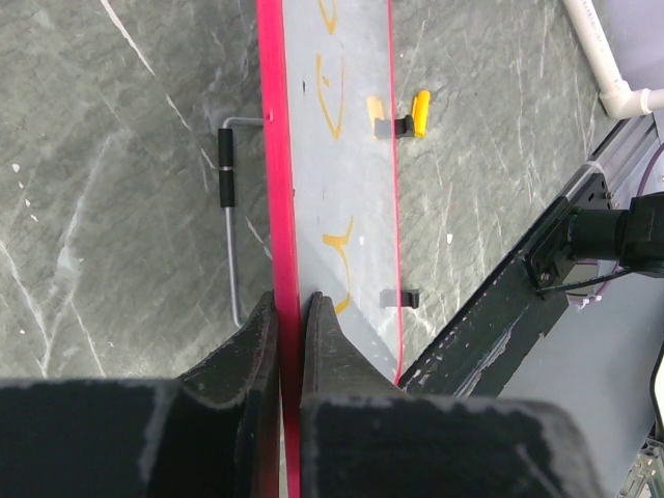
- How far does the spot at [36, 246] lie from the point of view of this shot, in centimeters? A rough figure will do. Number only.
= 26
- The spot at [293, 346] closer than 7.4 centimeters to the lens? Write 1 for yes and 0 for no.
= 0
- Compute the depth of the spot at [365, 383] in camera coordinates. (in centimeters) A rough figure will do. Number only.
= 8
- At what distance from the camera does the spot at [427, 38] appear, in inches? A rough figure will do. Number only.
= 17
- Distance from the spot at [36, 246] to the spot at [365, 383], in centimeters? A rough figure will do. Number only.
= 25
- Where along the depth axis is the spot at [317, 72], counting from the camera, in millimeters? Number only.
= 156
